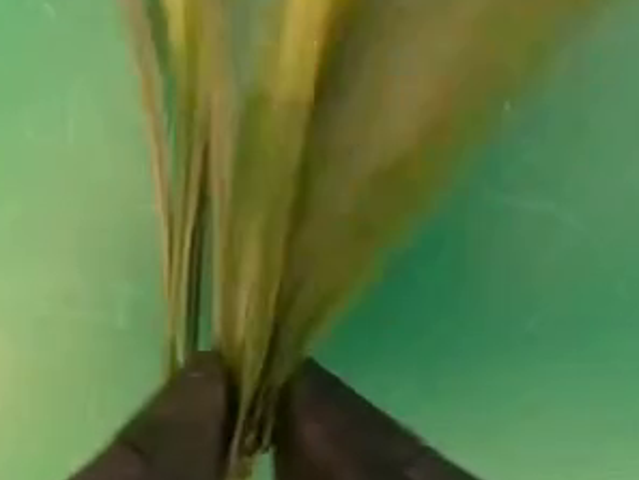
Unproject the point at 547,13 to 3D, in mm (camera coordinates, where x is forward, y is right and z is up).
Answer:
(112, 33, 33)

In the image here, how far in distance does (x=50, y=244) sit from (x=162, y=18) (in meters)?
0.046

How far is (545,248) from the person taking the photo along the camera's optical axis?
121mm

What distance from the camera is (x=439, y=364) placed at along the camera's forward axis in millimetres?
125

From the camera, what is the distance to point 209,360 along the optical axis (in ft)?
0.323

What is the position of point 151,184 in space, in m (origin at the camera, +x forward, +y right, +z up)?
(0.123, -0.030, 0.010)

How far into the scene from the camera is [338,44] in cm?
10.9

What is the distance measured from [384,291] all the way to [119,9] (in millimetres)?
66

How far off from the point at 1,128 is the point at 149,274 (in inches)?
1.54

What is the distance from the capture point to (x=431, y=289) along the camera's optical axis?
0.396 feet

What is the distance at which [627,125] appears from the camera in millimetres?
116

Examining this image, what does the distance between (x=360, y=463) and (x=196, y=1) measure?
77mm

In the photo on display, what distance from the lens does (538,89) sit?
114 millimetres

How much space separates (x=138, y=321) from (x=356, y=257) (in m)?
0.042

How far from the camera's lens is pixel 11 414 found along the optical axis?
0.431ft

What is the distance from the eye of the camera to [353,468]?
0.069 m

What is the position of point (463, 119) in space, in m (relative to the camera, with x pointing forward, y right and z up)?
(0.115, 0.021, 0.019)
